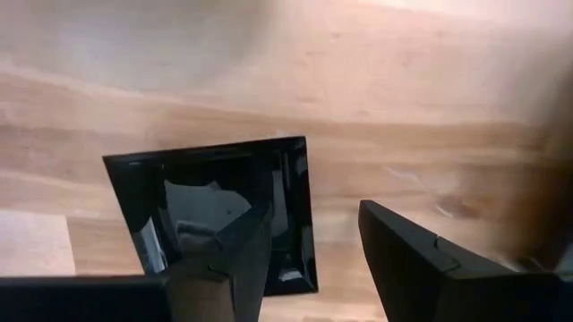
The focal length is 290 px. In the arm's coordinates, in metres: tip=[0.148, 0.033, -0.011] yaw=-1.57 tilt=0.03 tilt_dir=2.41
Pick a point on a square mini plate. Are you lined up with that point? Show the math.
Square mini plate: pixel (185, 189)
Going straight down, the gripper lands at: (319, 201)
Gap right in the image: about -0.051 m
Gap up in the image: about 0.006 m
Image right, in the arm's axes = (cos(yaw), sin(yaw)) = (cos(-1.57), sin(-1.57)) = (0.001, -1.000)
Image up, in the arm's axes = (-sin(yaw), cos(yaw)) = (1.000, 0.001)
Move = gap right * image right + gap up * image up = -0.051 * (0.001, -1.000) + 0.006 * (1.000, 0.001) = (0.006, 0.051) m
New position = tip + move = (0.148, 0.033) + (0.006, 0.051) = (0.154, 0.084) m
Length of the move = sqrt(0.006^2 + 0.051^2) = 0.051 m
Lined up (within 0.02 m)? 0.051 >= 0.02, so no
